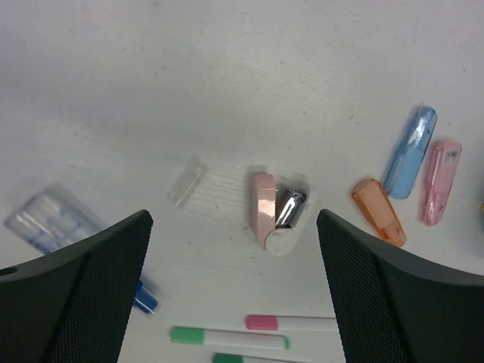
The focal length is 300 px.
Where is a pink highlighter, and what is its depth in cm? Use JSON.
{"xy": [446, 151], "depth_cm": 26.7}
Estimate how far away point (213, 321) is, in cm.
28.4
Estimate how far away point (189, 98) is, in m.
0.221
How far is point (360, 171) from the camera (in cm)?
26.9
